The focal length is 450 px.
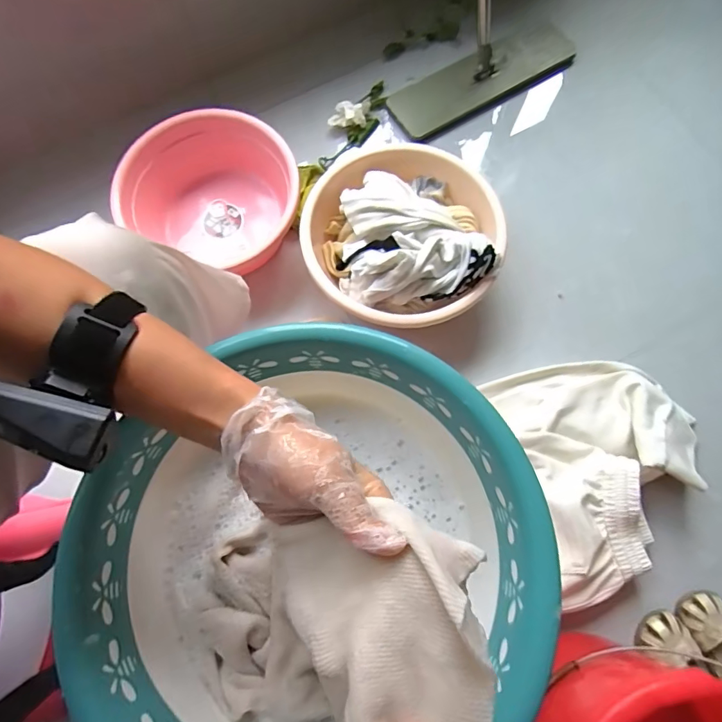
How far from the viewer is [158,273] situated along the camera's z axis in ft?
1.130

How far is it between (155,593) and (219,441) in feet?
0.795

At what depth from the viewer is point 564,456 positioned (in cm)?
70.9

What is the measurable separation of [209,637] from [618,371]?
0.706 metres

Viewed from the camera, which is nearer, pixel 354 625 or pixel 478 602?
pixel 354 625

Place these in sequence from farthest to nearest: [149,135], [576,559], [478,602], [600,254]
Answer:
[600,254]
[149,135]
[576,559]
[478,602]

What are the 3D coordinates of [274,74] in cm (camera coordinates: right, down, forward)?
(-18.4, -60.9, 94.9)

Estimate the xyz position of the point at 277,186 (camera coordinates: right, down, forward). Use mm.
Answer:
(-164, -341, 871)

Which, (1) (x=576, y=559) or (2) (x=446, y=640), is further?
(1) (x=576, y=559)

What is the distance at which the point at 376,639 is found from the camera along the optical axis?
22.4 cm

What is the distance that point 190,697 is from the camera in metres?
0.378

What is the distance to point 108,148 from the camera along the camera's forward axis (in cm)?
103.2

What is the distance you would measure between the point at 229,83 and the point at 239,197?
0.262 m

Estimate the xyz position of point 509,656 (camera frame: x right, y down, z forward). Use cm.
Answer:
(11.1, 22.1, 33.4)

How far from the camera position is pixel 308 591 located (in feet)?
0.854

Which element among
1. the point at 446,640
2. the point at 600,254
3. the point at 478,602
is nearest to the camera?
the point at 446,640

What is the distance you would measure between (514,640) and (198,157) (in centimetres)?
86.3

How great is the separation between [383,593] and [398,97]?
96.1 cm

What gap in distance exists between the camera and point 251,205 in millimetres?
901

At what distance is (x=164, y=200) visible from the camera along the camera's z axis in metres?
0.856

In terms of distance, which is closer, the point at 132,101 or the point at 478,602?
the point at 478,602

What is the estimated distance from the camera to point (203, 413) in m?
0.269

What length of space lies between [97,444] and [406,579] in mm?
181
